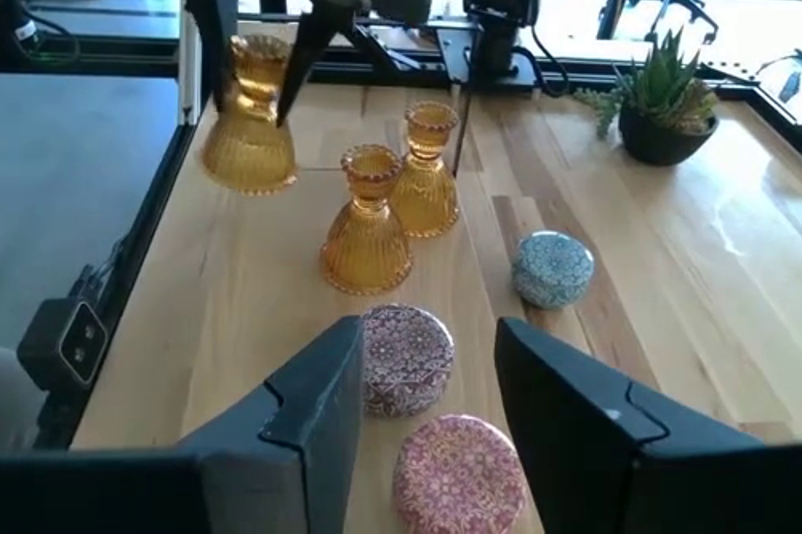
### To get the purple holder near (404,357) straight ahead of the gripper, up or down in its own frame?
down

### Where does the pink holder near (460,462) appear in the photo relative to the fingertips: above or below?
below

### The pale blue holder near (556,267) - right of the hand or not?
yes

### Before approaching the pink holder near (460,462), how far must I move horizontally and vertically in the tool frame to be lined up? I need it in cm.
right by 2 cm; down by 13 cm

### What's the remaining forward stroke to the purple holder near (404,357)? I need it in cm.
about 15 cm

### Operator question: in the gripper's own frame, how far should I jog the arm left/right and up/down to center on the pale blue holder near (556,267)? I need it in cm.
right by 12 cm; down by 10 cm

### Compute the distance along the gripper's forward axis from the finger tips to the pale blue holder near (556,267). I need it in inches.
about 11 in

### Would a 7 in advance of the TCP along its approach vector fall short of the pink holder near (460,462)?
no

